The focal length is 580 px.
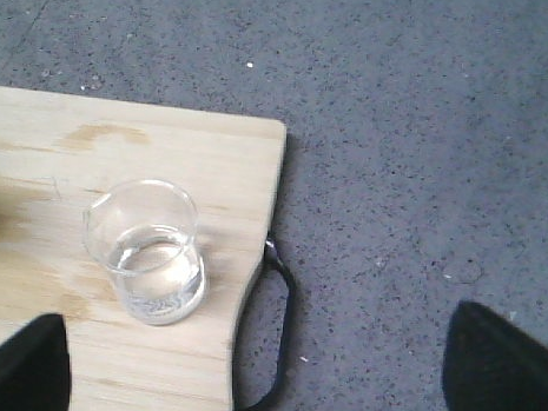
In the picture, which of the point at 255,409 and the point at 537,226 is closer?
the point at 255,409

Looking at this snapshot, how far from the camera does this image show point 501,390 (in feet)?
0.318

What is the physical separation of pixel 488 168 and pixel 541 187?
0.032m

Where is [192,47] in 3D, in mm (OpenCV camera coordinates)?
(-61, -118, 429)

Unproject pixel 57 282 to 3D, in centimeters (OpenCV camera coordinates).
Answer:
(-11.2, 4.0, 29.9)

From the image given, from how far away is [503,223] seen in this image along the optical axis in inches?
13.43

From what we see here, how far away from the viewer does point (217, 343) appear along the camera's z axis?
0.280m

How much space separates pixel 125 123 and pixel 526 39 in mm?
298

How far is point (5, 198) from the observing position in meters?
0.329

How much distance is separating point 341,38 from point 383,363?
0.816 feet

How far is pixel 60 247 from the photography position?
310 millimetres

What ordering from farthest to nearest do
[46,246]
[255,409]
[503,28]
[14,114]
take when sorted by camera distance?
1. [503,28]
2. [14,114]
3. [46,246]
4. [255,409]

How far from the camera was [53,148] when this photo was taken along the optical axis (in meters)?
0.349

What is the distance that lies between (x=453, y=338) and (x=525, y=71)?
352 millimetres

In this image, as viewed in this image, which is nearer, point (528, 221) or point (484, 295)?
point (484, 295)

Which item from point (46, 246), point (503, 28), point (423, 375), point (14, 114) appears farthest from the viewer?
point (503, 28)

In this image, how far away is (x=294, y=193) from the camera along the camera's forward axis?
0.352 meters

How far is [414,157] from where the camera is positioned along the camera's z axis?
0.369 meters

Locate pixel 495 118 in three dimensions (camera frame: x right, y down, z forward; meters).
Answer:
(0.147, -0.058, 0.388)

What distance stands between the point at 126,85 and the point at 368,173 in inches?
7.15

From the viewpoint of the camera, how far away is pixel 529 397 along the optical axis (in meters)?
0.088

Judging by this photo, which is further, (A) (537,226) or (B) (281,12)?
(B) (281,12)

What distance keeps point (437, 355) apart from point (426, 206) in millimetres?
91
